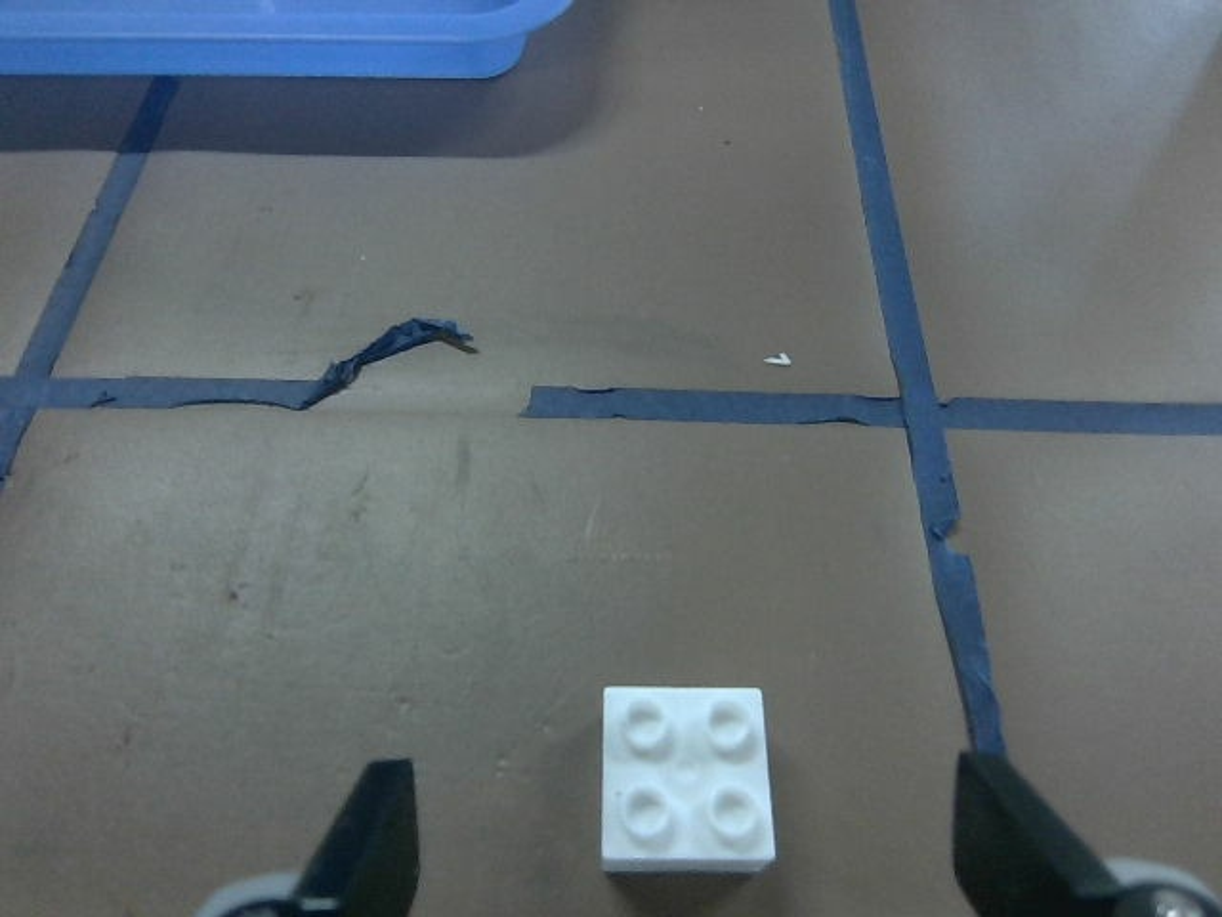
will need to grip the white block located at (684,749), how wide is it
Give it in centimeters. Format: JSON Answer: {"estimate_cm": 3.1}
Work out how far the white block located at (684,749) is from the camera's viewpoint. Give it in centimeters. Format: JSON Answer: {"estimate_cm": 17.0}
